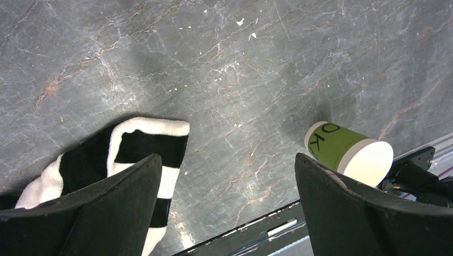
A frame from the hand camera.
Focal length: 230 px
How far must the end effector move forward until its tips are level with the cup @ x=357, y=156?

8.4 cm

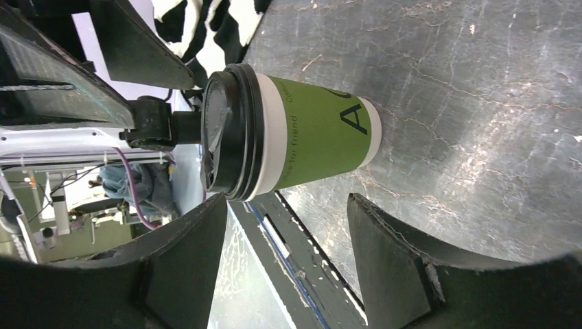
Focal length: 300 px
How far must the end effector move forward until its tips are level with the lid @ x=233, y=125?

3.9 cm

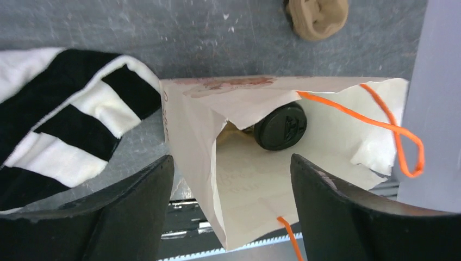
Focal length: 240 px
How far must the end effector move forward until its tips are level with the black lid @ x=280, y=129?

14.7 cm

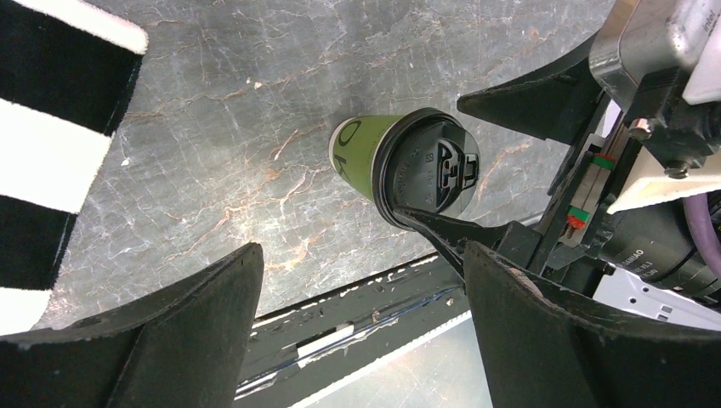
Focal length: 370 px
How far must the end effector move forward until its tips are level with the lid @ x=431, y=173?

10.0 cm

